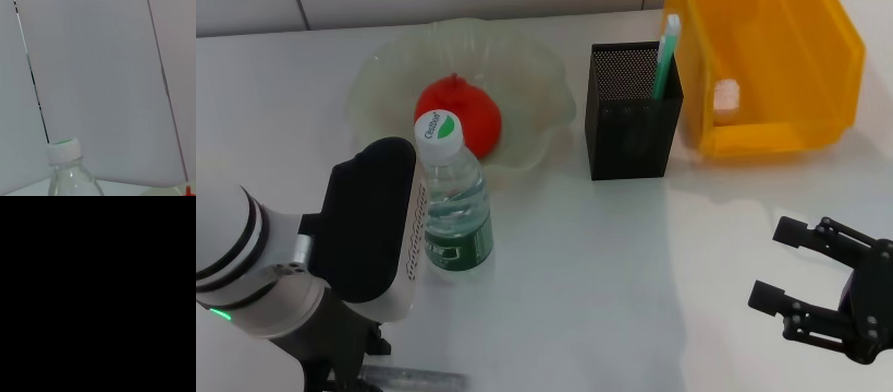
### Using depth, how far is the spot at [164, 164] from the spot at [154, 14] in cm?
approximately 26.2cm

### What's the distance between the spot at [186, 44] and the spot at [63, 39] in cm?
approximately 31.1cm

### The spot at [164, 164] further away than the spot at [40, 88]? True or false?
false

### Find the real distance, not the image one, between the spot at [120, 153] and the spot at [40, 88]. (Unit: cm)
approximately 27.5cm

### Say whether the spot at [186, 44] sits closer to the lens than the spot at [120, 153] does. True or false?
true

### is the spot at [63, 39] nearer to camera compared to the spot at [154, 14]
True or false?
false

### Give me the depth of the spot at [52, 184]. (Unit: cm)
approximately 40.1cm

